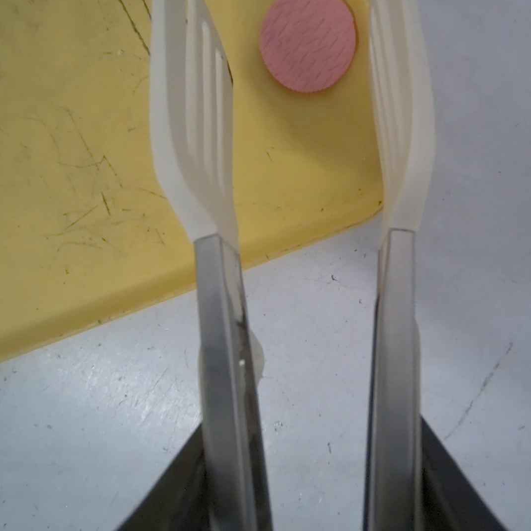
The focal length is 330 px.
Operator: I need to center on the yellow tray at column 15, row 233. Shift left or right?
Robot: Left.
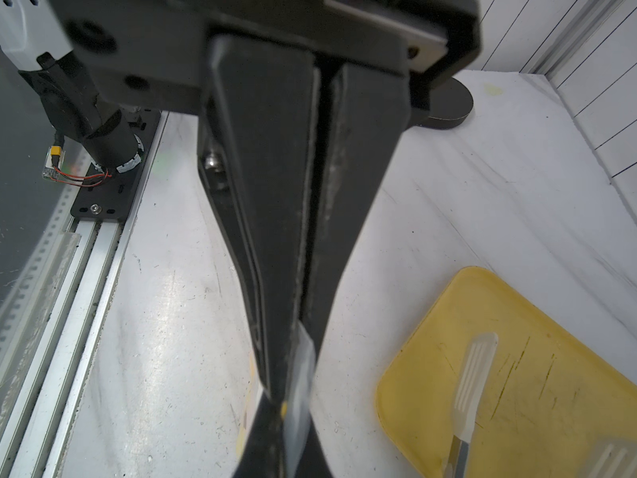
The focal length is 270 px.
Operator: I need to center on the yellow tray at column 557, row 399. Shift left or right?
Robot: Right.
